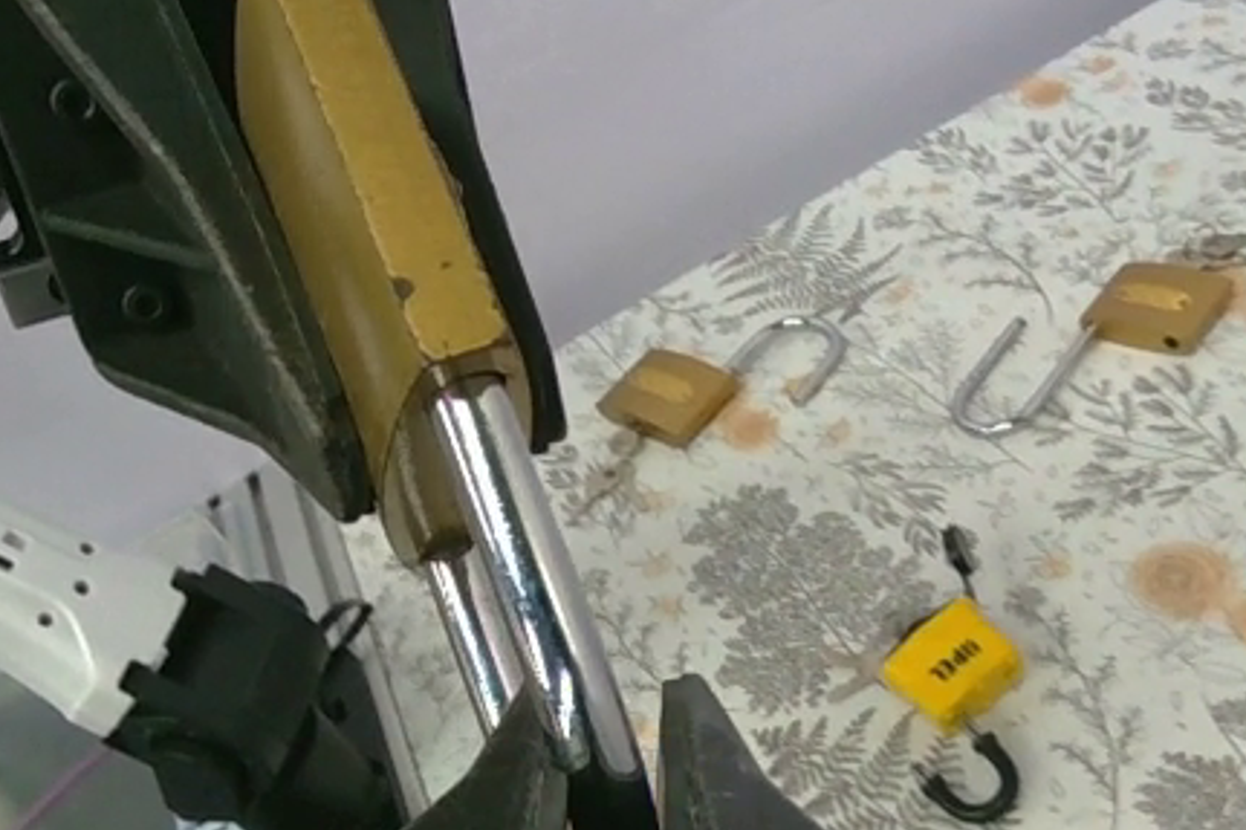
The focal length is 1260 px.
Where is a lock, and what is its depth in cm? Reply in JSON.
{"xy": [1157, 305], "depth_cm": 60.7}
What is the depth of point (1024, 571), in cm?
55.2
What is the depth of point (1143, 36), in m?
0.778
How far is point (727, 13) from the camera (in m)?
0.758
